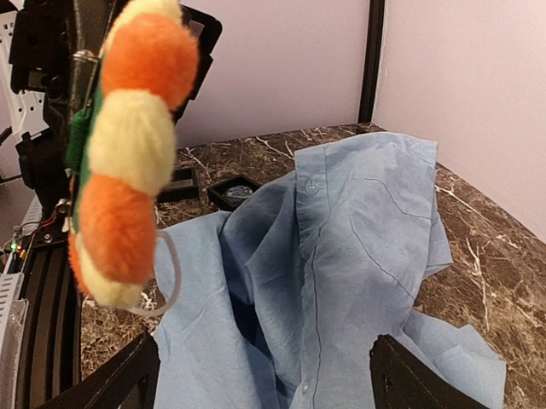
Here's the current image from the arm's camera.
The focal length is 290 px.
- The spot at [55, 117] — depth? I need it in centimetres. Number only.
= 9.2
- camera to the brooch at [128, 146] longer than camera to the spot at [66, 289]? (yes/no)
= No
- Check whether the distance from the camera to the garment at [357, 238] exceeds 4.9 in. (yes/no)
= Yes
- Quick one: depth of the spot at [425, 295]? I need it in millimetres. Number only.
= 302
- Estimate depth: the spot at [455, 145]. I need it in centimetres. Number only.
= 54.3
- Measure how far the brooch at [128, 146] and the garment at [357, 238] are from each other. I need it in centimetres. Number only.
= 17.2
